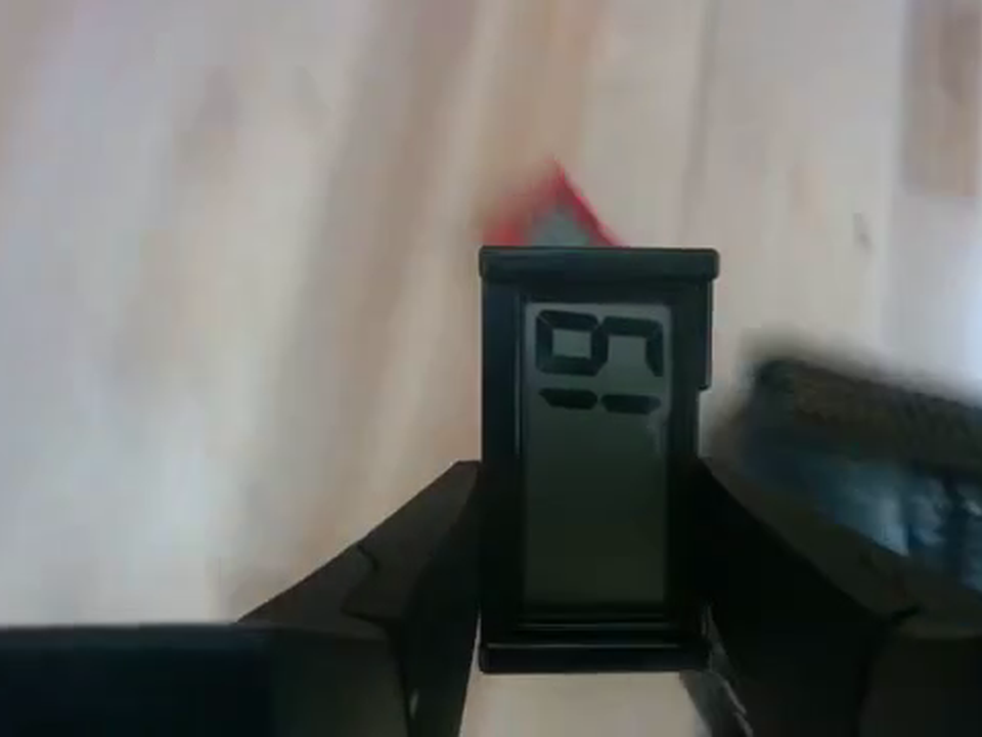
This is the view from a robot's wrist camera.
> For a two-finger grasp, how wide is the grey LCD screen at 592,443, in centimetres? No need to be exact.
Just about 2 cm.
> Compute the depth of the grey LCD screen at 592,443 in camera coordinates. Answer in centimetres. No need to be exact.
10 cm or so.
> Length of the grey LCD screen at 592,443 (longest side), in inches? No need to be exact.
Roughly 2 in at its longest.
